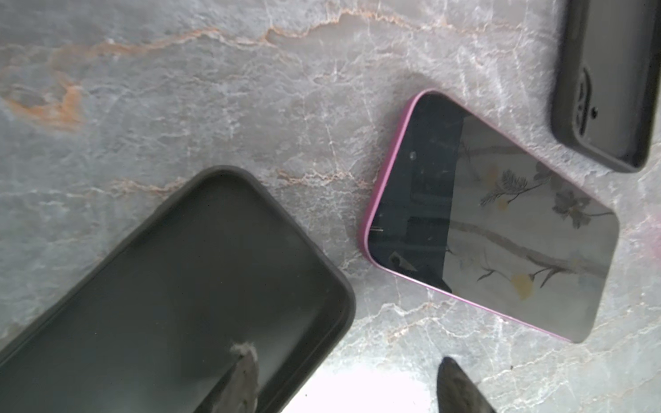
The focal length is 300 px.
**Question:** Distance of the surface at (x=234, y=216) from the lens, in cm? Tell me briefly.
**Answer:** Looking through the camera, the surface at (x=234, y=216) is about 10.4 cm away.

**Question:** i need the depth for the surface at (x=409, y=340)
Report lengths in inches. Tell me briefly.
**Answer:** Relative to the camera, the surface at (x=409, y=340) sits at a depth of 5.2 in.

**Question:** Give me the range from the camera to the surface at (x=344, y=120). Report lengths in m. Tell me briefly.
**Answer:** The camera sees the surface at (x=344, y=120) at a depth of 0.118 m.

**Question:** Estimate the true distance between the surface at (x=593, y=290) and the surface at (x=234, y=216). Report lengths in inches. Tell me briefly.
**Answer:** From the surface at (x=593, y=290) to the surface at (x=234, y=216) it is 7.3 in.

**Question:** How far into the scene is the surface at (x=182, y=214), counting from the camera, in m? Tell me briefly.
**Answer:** The estimated depth of the surface at (x=182, y=214) from the camera is 0.100 m.

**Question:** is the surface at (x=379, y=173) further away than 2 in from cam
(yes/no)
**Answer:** Yes

